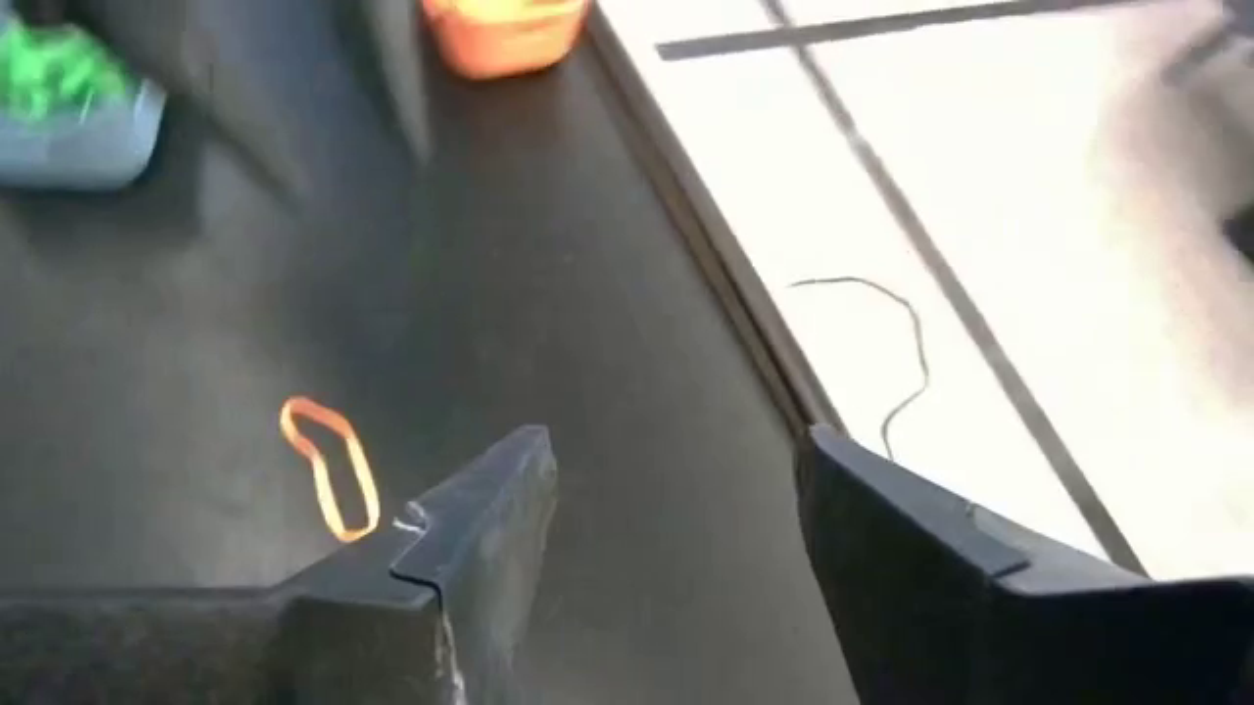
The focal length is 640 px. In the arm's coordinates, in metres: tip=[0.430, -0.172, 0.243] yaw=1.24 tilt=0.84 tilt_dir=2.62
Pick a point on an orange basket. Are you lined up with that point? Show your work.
Orange basket: pixel (502, 38)
Spot straight below the gripper: (551, 597)
Gap right in the image ~ -0.054 m
Gap up in the image ~ 0.330 m
Image right, in the arm's axes = (cos(yaw), sin(yaw)) = (cos(1.24), sin(1.24)) = (0.325, 0.946)
Image up, in the arm's axes = (-sin(yaw), cos(yaw)) = (-0.946, 0.325)
Move = gap right * image right + gap up * image up = -0.054 * (0.325, 0.946) + 0.330 * (-0.946, 0.325) = (-0.330, 0.056) m
New position = tip + move = (0.430, -0.172) + (-0.330, 0.056) = (0.100, -0.116) m
Distance to move = sqrt((-0.330)**2 + 0.056**2) = 0.335 m
Lined up (within 0.02 m)? 0.335 >= 0.02, so no
